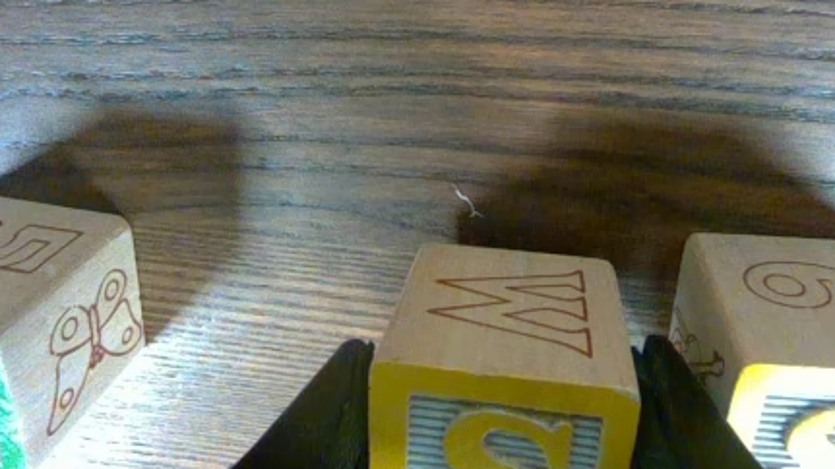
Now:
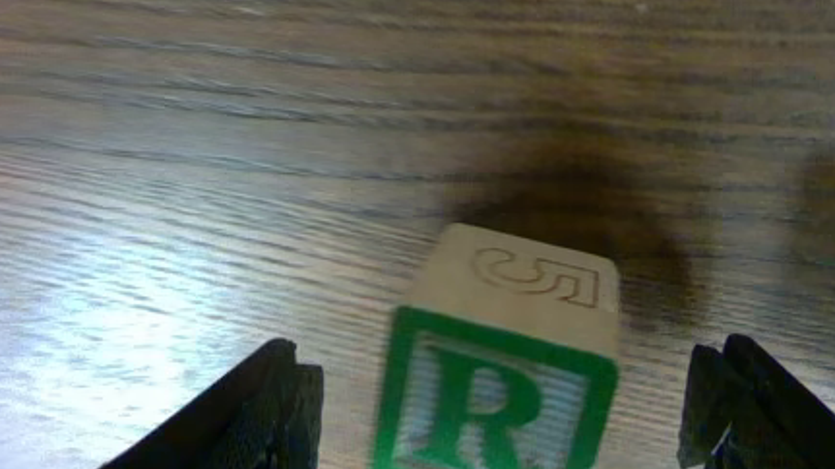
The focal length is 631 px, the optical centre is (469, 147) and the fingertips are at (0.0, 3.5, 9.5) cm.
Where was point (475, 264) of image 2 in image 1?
out of view
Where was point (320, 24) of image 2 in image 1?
out of view
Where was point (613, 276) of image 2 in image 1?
[114, 233]
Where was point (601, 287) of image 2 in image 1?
[69, 249]
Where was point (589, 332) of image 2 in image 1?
out of view
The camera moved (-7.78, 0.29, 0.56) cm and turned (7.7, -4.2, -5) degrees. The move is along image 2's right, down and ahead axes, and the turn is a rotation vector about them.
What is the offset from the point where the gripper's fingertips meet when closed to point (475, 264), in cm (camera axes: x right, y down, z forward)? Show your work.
Same point in image 1: out of view, so can't triangulate
Depth by eye ≈ 9.6 cm
Right of the camera = (x − centre x) × depth / focal length = (475 − 469) × 9.6 / 631 = 0.1 cm
Down from the camera = (y − centre y) × depth / focal length = (264 − 147) × 9.6 / 631 = 1.8 cm
From the fingertips = (right, down, depth) − fingertips = (0.1, 1.8, 9.6) − (0.0, 3.5, 9.5) = (0.1, -1.7, 0.1) cm
Between the fingers? maybe
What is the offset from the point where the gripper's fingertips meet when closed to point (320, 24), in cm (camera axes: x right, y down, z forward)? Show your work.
Same point in image 1: out of view, so can't triangulate
Depth by eye ≈ 10.6 cm
Right of the camera = (x − centre x) × depth / focal length = (320 − 469) × 10.6 / 631 = -2.5 cm
Down from the camera = (y − centre y) × depth / focal length = (24 − 147) × 10.6 / 631 = -2.1 cm
From the fingertips = (right, down, depth) − fingertips = (-2.5, -2.1, 10.6) − (0.0, 3.5, 9.5) = (-2.5, -5.6, 1.1) cm
Between the fingers? no
